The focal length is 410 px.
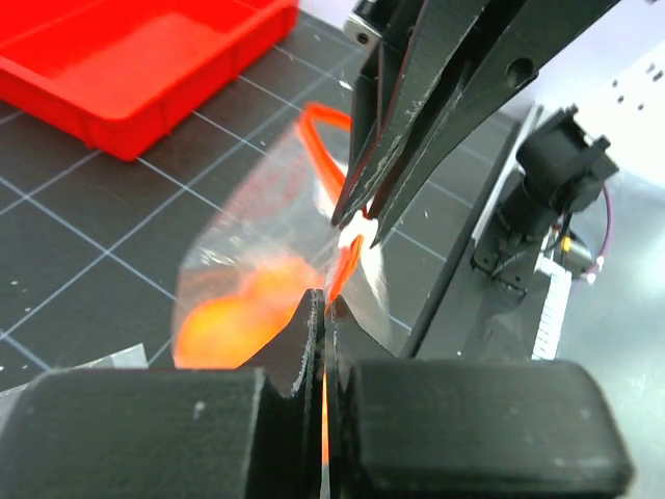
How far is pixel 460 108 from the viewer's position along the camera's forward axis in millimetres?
139

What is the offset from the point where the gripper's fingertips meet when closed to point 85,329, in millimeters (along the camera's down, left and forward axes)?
(47, 207, 194)

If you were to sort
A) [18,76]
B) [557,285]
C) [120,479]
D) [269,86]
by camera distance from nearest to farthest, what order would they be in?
[120,479] < [18,76] < [557,285] < [269,86]

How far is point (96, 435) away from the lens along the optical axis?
0.101 ft

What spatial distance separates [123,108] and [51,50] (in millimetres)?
249

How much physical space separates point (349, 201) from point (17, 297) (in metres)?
0.342

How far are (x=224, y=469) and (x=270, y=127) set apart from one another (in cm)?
53.9

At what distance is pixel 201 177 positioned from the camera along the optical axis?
0.461 metres

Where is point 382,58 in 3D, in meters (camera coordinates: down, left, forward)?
(-0.073, -0.019, 0.155)

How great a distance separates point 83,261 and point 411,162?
349mm

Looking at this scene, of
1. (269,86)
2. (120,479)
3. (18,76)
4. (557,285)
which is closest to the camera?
(120,479)

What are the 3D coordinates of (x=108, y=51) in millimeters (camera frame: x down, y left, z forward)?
(-274, 307, 551)

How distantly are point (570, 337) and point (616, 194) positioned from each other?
0.294 m

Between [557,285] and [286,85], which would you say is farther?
[286,85]

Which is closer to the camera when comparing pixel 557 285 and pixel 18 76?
pixel 18 76

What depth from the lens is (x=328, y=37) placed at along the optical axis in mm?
692

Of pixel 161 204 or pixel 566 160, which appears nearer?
pixel 566 160

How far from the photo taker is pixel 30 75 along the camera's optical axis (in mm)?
391

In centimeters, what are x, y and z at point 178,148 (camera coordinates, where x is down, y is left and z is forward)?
(-12.2, 18.3, 48.0)

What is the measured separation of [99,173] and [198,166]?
0.104 meters

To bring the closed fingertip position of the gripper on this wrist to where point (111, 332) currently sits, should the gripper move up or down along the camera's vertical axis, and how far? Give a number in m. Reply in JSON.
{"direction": "down", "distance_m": 0.050}

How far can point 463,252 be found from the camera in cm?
47.7

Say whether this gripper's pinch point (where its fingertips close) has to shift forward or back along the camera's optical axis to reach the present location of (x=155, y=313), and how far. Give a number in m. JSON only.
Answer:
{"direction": "forward", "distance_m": 0.213}

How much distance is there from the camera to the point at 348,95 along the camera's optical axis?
1.997 ft

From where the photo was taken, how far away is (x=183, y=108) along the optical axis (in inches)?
19.20

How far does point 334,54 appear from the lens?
2.183 feet

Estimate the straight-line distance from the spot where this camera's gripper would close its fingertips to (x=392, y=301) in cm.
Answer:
28.1
